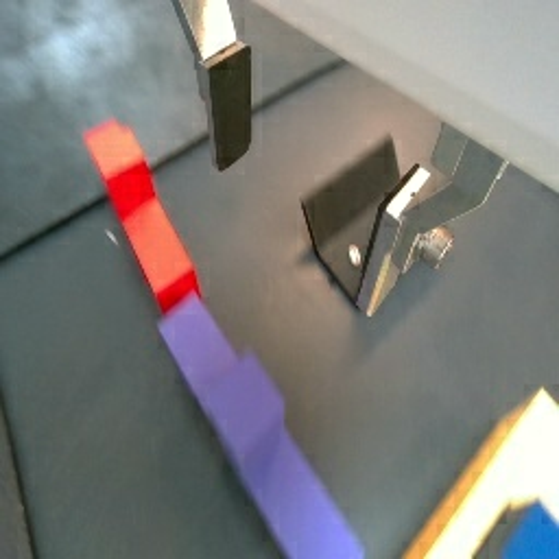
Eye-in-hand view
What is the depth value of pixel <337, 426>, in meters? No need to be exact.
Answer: 0.26 meters
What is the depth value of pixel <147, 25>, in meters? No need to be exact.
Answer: 0.36 meters
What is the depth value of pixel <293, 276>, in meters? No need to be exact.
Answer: 0.32 meters
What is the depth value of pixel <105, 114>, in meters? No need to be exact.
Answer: 0.35 meters
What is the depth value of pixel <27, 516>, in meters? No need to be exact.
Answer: 0.24 meters
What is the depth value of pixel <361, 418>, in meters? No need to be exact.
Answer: 0.27 meters
